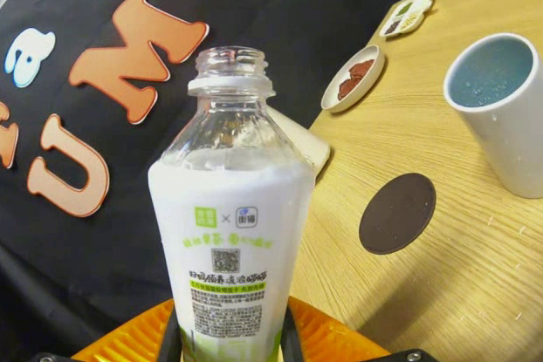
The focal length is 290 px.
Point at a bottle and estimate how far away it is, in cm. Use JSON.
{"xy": [232, 240], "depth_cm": 8.5}
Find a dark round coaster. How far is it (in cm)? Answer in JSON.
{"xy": [397, 214], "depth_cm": 25.3}
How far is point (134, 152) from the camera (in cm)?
73.2
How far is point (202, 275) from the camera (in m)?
0.091
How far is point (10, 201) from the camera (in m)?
0.778
